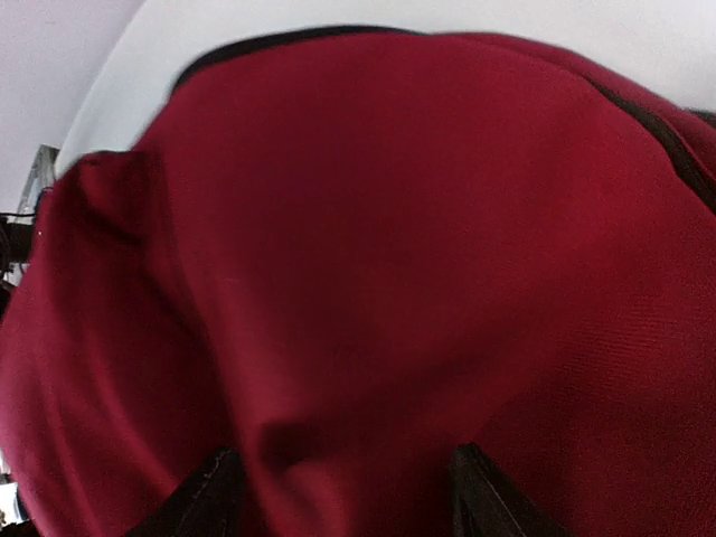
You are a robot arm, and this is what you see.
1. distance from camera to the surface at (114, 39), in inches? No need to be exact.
I'd say 18 inches.
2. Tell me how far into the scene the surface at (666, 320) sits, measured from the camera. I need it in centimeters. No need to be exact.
Estimated at 9 centimeters.
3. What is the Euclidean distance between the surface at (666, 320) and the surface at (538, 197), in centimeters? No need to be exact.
Just about 6 centimeters.
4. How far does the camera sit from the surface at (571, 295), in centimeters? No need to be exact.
10 centimeters, roughly.
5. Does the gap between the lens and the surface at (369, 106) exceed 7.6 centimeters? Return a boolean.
True
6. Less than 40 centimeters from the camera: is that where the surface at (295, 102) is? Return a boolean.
True
